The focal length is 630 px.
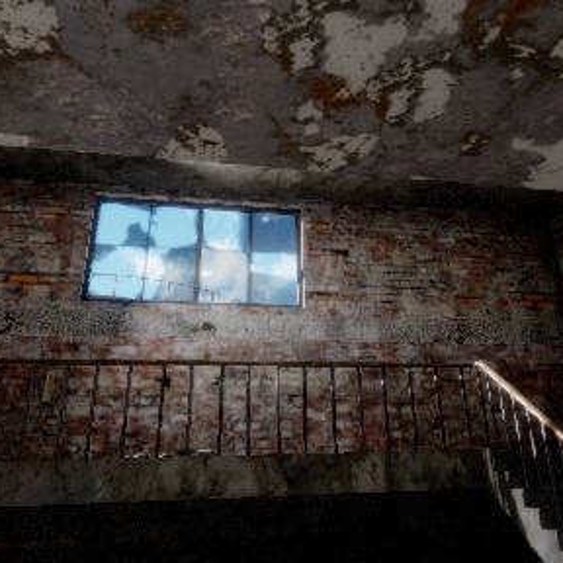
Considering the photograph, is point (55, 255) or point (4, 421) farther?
point (55, 255)

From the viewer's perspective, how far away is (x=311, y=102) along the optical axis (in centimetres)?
316

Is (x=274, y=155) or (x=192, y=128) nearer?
(x=192, y=128)

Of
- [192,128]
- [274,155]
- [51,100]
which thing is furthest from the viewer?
[274,155]

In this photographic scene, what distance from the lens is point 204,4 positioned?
8.26ft

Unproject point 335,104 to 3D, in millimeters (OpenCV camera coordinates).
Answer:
(287, -936, 3178)

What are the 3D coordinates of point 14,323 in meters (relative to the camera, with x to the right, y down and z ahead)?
(-2.87, 0.40, 7.23)

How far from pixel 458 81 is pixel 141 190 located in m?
5.65

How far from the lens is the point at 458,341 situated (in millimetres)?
7984

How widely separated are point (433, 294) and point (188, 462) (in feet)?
13.2

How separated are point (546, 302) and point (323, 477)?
4.47 metres

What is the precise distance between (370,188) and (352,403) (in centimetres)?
268

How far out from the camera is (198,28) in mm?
2652

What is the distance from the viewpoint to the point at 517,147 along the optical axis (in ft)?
11.7

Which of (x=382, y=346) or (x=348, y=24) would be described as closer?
(x=348, y=24)

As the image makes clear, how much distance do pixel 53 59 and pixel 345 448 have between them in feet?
18.4

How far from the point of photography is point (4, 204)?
7646 mm

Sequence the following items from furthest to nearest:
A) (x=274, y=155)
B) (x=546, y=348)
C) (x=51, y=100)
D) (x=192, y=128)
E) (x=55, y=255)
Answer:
1. (x=546, y=348)
2. (x=55, y=255)
3. (x=274, y=155)
4. (x=192, y=128)
5. (x=51, y=100)

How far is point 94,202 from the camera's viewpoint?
791 cm

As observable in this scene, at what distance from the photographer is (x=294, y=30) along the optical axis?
2.65 meters

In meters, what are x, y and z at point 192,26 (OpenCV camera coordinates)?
(-0.39, -1.12, 2.64)

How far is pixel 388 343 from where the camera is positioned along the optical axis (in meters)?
7.83

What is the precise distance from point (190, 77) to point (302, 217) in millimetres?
5335
